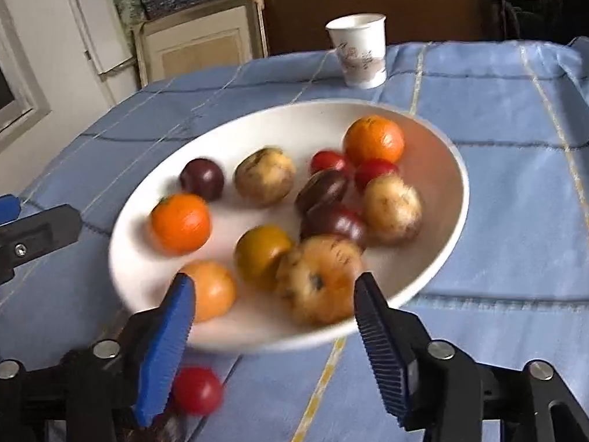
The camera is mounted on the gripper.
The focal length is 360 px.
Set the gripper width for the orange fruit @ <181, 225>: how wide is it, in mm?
Roughly 43 millimeters.
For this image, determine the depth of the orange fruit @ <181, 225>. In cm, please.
23.9 centimeters, roughly.
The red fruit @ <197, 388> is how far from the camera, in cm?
15.6 centimeters, roughly.
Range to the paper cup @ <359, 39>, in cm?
About 39.4 centimeters from the camera.
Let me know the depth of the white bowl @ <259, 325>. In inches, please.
Its depth is about 7.5 inches.
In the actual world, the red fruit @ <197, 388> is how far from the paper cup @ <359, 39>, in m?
Approximately 0.392 meters.
